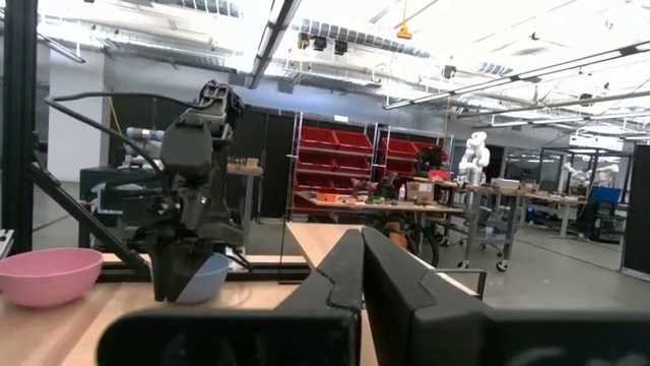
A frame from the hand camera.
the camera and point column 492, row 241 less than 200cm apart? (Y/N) N
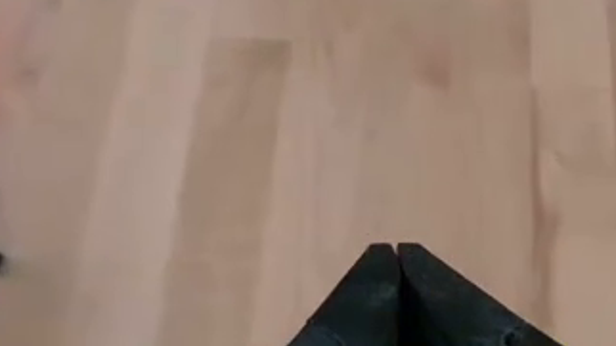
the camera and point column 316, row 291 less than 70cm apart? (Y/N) Y
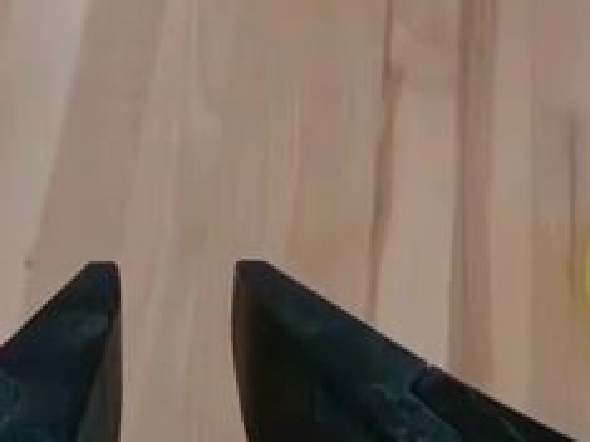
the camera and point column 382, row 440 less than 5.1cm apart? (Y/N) N
